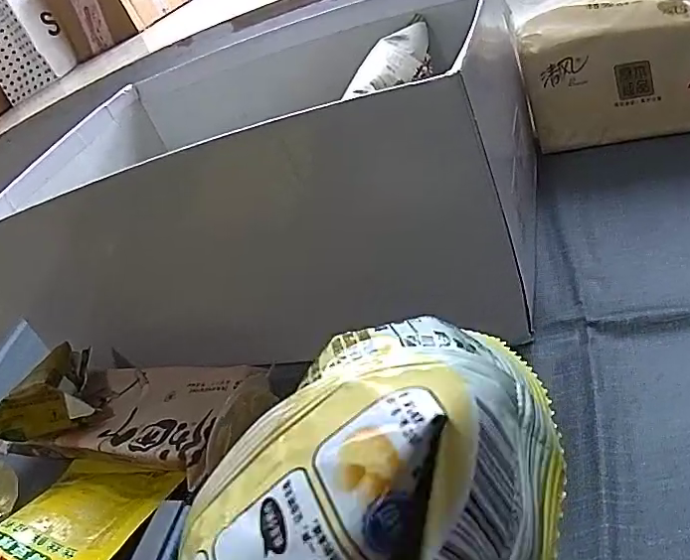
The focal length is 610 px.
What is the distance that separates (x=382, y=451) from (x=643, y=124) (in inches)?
13.61

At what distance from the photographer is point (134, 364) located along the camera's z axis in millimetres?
331

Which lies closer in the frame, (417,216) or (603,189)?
(417,216)

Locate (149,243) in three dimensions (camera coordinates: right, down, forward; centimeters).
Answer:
(-8.7, -1.8, 26.5)

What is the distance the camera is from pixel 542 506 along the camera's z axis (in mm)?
76

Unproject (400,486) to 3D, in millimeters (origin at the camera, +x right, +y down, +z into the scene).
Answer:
(6, 23, 66)

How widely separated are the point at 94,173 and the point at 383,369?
38.3 centimetres

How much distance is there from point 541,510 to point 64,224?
0.852 ft

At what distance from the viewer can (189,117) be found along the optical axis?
0.454 meters

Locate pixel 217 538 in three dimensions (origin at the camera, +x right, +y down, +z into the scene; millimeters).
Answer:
(-17, 33, 73)

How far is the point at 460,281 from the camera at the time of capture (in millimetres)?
238

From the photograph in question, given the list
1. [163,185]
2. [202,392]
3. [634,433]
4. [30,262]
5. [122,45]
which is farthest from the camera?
[122,45]

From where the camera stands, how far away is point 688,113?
12.84 inches

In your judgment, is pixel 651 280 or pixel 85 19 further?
pixel 85 19

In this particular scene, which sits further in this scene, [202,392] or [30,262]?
[30,262]

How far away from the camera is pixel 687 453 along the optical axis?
0.592 feet

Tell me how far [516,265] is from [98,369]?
0.821 feet

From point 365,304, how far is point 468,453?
0.623 feet

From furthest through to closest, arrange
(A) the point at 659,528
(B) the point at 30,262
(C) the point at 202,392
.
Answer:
(B) the point at 30,262 > (C) the point at 202,392 > (A) the point at 659,528

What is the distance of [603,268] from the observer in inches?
10.58

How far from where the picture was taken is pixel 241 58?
414 millimetres

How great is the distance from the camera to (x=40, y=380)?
0.870 ft

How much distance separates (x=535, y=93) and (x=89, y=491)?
1.058ft
